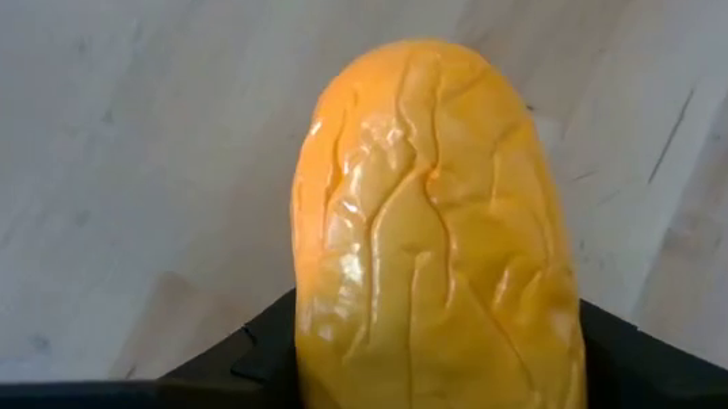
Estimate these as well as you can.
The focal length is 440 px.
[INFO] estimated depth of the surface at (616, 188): 5 in
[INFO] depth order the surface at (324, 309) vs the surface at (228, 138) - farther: The surface at (228, 138)
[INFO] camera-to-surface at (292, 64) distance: 5 in
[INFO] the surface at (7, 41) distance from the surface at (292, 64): 3 in
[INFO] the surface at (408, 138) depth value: 3 in
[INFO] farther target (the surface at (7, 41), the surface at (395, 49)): The surface at (7, 41)
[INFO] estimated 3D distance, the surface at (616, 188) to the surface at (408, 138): 4 in
